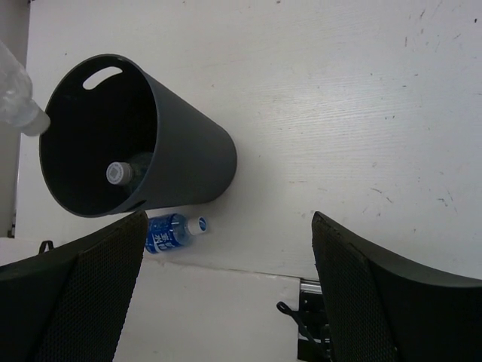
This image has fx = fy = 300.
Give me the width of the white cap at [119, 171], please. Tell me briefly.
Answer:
Looks like 33 millimetres.
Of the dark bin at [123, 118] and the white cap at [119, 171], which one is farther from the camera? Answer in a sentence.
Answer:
The dark bin lies farther out.
